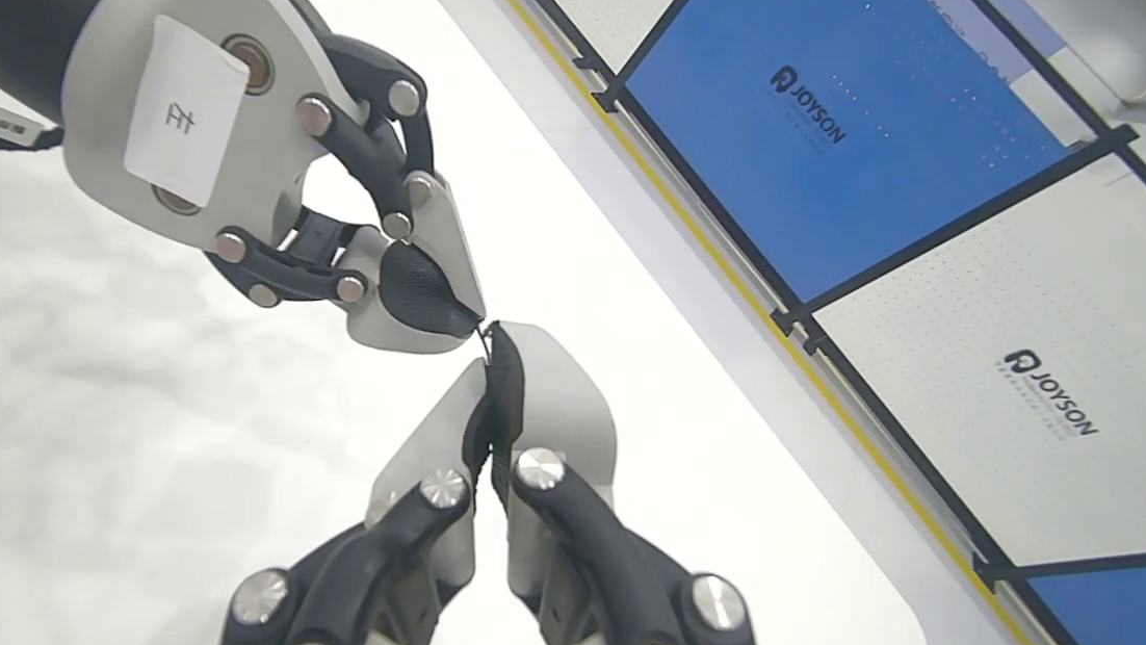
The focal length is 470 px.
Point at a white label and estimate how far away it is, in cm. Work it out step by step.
Pixel: (189, 89)
Endpoints: (159, 187), (205, 38)
Apparent size = √((205 - 159)² + (187 - 38)²) = 156 px
True size ≈ 4.0 cm
Depth = focal length × true size / apparent size = 470 × 4.0 / 156 = 12.1 cm
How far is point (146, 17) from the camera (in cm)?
10.2
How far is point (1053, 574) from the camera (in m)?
1.406
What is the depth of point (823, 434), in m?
1.578
